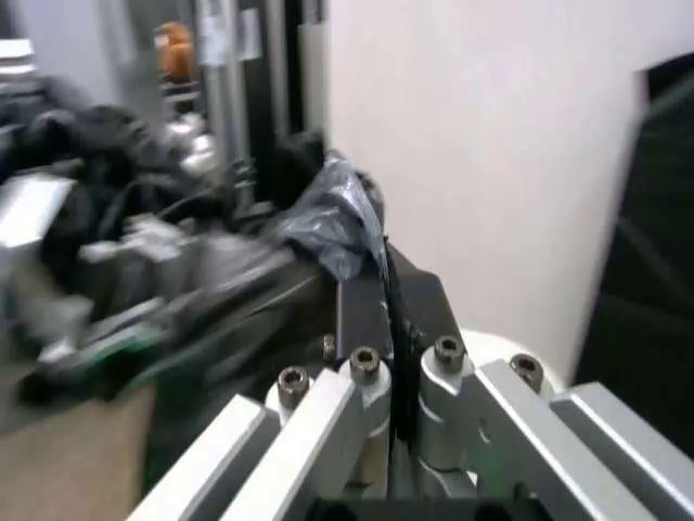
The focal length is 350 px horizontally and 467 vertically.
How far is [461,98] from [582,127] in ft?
0.537

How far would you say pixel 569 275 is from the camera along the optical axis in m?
0.413

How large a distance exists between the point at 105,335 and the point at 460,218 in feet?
1.518

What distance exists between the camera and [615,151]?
352 millimetres

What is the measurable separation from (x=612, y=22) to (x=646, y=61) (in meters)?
0.043

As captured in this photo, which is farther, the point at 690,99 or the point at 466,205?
the point at 466,205

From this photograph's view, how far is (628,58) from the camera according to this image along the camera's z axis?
1.082 ft

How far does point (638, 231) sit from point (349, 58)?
52.9 cm

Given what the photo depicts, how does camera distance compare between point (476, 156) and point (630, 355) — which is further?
point (476, 156)

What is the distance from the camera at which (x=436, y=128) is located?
0.540m

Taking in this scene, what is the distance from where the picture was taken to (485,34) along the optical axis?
1.460ft

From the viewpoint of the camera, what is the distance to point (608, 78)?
1.132 feet

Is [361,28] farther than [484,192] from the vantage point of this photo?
Yes

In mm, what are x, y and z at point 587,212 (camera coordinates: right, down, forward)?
(269, -42, 384)

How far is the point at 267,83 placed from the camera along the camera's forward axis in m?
1.205

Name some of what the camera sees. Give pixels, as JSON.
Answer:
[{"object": "white trash bin", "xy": [510, 354]}, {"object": "garbage bag", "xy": [342, 224]}]

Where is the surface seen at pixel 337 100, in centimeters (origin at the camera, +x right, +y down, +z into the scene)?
(-1.1, -26.1, 75.3)

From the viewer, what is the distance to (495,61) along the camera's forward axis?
44.1cm
